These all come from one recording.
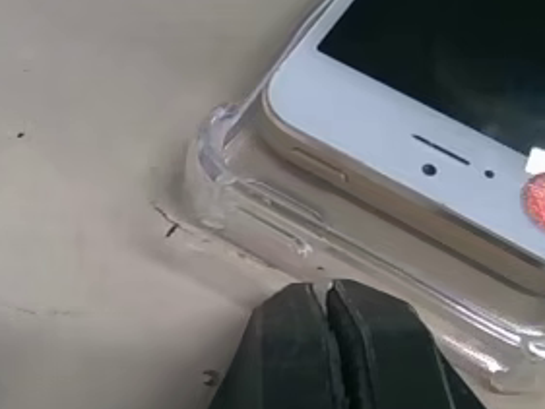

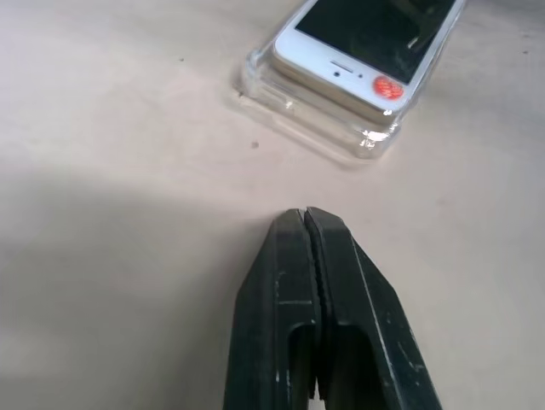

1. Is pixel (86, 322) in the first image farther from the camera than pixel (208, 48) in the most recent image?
No
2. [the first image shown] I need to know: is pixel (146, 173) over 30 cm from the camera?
No
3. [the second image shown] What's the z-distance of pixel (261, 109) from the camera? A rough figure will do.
12 cm
